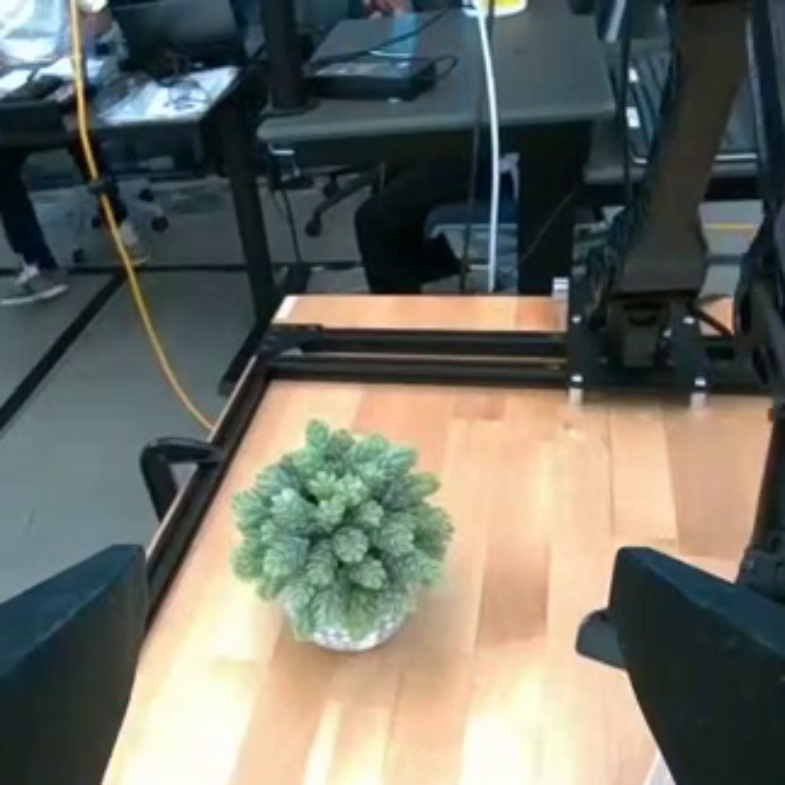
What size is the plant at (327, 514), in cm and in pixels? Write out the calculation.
Physical size ≈ 12.6 cm
Edge pixels: (278, 463), (412, 601)
Size in pixels = sqrt((412 - 278)^2 + (601 - 463)^2) = 192 px
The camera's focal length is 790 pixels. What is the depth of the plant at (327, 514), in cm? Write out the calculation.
Depth = focal length * physical size / size in pixels = 790 * 12.6 / 192 = 51.8 cm
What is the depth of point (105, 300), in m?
2.967
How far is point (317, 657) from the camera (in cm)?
55.5
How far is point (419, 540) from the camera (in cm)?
51.3
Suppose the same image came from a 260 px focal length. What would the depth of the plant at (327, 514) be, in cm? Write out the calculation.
Depth = focal length * physical size / size in pixels = 260 * 12.6 / 192 = 17.1 cm
